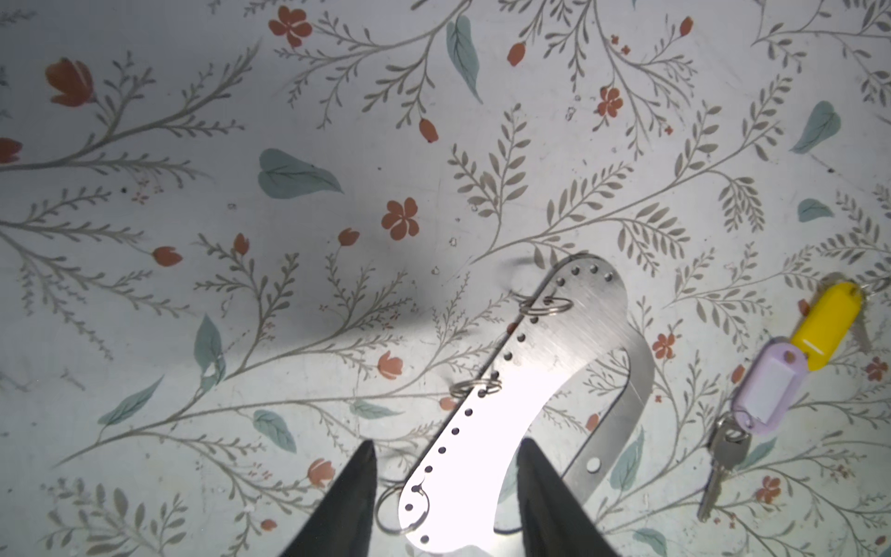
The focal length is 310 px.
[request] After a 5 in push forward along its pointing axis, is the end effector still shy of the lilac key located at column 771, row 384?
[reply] No.
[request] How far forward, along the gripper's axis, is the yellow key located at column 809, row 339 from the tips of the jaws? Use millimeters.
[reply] About 72 mm.
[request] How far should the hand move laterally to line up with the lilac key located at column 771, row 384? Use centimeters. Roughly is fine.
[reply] 17 cm to the right.
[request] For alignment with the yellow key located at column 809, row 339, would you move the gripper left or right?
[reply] Right.
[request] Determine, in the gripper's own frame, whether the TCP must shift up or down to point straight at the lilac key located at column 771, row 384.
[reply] Down.
